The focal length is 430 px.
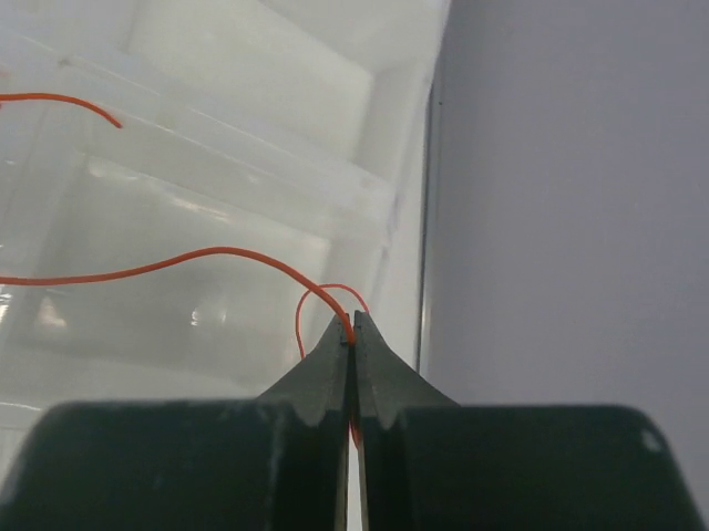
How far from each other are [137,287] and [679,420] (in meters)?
0.293

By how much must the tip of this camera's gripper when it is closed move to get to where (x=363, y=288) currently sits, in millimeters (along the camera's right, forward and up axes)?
(6, 106, 8)

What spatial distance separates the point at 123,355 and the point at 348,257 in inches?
5.34

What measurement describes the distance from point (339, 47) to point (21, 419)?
0.897 ft

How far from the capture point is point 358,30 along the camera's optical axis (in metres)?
0.267

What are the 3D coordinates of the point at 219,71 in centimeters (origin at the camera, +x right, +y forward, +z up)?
(-7.8, 24.7, 11.5)

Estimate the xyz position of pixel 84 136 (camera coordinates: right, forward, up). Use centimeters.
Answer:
(-9.5, 15.0, 4.7)

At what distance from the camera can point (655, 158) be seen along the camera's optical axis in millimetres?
242

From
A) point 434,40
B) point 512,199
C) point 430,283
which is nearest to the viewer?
point 434,40

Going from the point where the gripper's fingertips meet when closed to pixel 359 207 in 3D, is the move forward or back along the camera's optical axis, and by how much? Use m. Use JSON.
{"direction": "forward", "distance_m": 0.059}

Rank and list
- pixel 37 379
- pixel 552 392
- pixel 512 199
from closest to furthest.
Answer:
pixel 37 379 < pixel 552 392 < pixel 512 199

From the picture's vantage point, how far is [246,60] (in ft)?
0.838

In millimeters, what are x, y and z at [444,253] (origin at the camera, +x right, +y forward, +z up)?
(77, 377, 15)

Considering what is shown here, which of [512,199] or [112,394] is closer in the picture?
[112,394]

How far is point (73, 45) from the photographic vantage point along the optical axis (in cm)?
14.6

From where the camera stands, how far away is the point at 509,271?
321 millimetres

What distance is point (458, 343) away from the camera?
0.356m

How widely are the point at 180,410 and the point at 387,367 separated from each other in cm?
6.6

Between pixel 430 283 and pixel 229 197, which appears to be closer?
pixel 229 197

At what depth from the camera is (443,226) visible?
1.254 ft

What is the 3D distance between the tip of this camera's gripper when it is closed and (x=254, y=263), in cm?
12.6

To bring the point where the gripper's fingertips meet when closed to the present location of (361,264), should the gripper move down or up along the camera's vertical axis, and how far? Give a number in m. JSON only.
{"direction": "up", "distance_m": 0.021}

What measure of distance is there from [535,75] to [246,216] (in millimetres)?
231

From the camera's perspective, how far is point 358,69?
0.968 ft

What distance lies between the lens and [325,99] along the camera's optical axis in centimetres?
28.3

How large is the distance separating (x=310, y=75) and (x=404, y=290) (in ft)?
0.527

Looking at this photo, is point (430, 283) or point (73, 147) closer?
point (73, 147)
